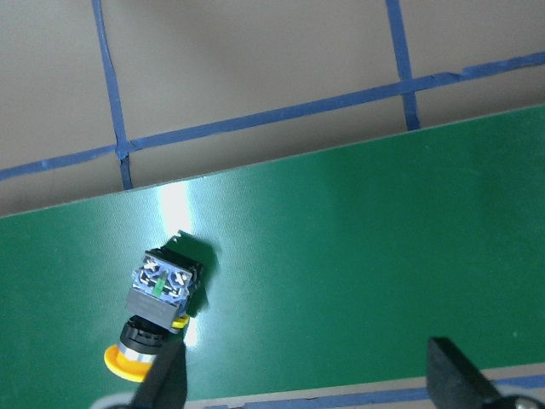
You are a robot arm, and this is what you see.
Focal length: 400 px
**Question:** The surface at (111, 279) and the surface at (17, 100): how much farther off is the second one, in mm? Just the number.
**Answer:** 84

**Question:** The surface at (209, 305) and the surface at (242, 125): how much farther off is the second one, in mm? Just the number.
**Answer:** 61

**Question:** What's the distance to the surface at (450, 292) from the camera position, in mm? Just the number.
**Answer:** 242

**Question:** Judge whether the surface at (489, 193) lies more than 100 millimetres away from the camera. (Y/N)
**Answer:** Y

